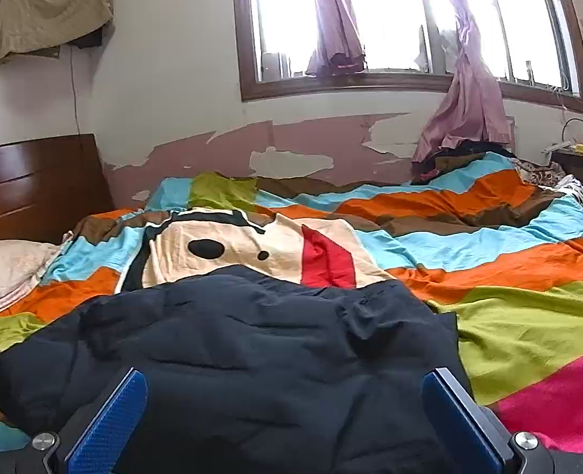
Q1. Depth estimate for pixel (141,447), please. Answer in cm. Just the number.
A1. 20.3

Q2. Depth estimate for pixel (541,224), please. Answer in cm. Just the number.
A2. 72.3

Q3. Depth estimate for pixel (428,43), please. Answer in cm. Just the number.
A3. 122.8

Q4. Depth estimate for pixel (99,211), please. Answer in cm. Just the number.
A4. 155.8

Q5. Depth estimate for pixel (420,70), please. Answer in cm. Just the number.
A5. 129.8

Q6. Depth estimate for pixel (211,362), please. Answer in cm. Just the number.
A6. 26.0

